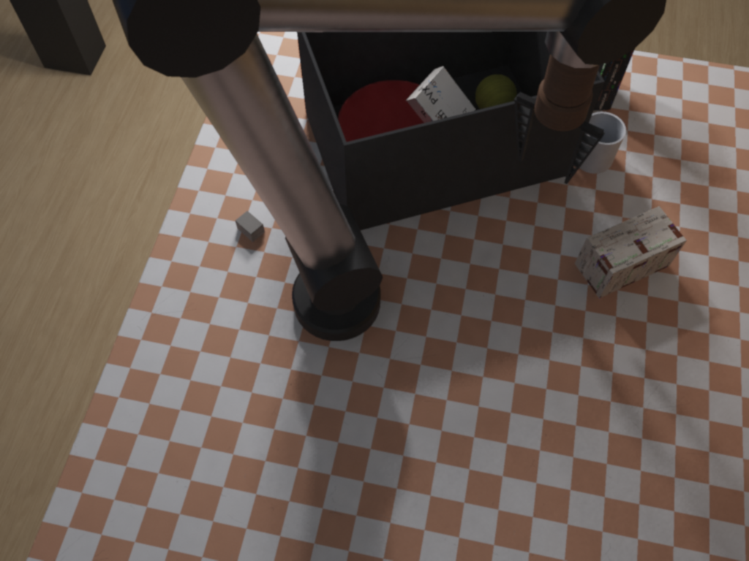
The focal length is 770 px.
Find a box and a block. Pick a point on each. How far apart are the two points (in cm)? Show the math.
Box: at (629, 251), depth ≈ 110.5 cm
Block: at (249, 226), depth ≈ 118.6 cm
Gap across the image ≈ 56.3 cm
Depth gap = 118.6 - 110.5 = 8.1 cm
Distance = sqrt(gap across the image^2 + depth gap^2) = sqrt(56.3^2 + 8.1^2) = 56.9 cm
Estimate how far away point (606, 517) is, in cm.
100.1
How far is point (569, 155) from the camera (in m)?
1.210
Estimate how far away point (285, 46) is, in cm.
140.2
